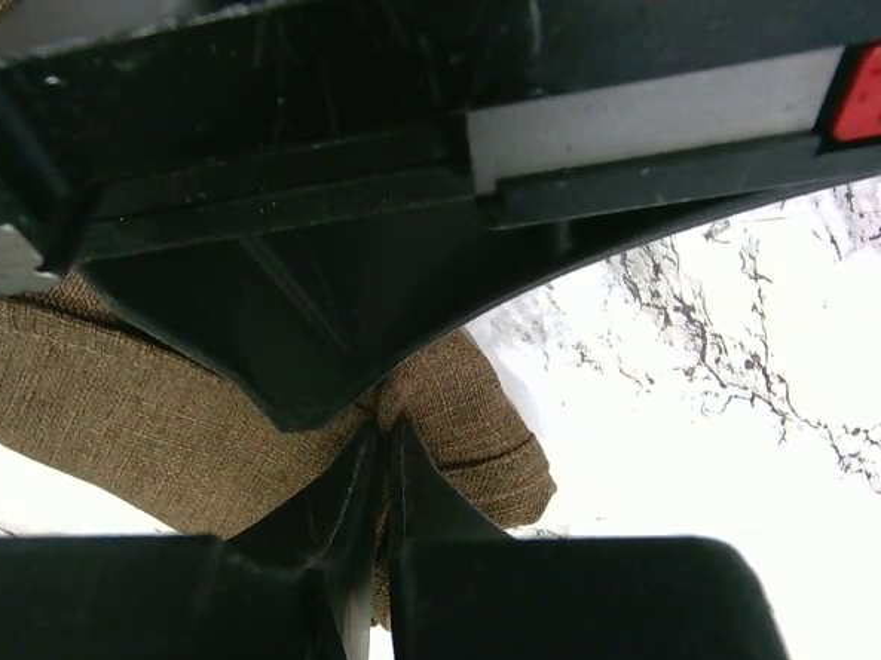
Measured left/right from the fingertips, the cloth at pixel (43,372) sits 8 cm to the left.
